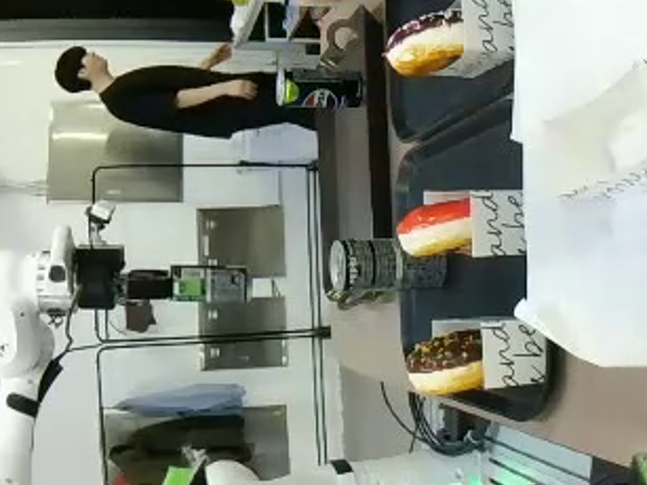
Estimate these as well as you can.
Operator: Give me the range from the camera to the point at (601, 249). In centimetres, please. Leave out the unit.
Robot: 46.1
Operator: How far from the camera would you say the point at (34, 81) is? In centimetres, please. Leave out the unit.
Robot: 444.4
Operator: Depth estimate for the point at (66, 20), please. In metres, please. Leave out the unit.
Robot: 4.494
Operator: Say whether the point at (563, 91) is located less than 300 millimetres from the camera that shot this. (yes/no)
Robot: no
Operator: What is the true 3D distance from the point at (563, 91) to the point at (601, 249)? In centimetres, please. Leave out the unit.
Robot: 10.4
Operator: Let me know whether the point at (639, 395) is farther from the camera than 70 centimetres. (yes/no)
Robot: no
